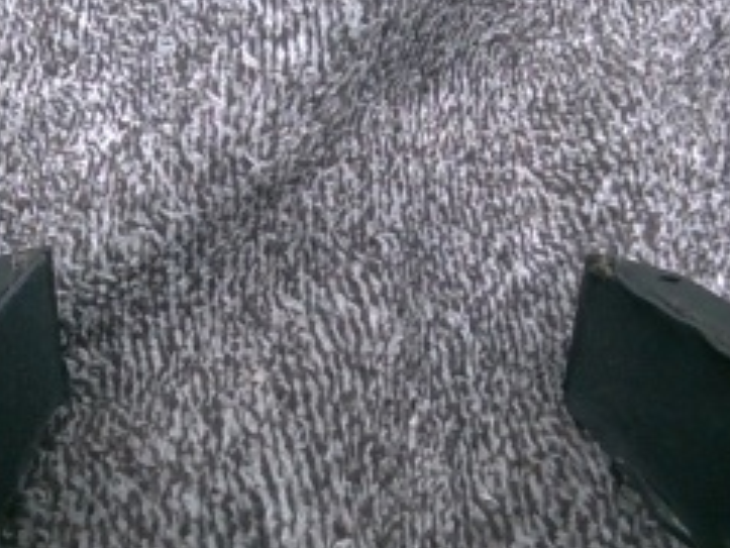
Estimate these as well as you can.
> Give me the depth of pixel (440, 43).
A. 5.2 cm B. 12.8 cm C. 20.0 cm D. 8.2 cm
B
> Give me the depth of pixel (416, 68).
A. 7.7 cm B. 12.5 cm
B
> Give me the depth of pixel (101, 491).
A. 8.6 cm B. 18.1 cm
A
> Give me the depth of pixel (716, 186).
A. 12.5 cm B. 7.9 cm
A
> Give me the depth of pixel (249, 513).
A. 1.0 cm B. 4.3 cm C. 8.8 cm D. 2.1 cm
C
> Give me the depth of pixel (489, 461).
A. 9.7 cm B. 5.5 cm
A
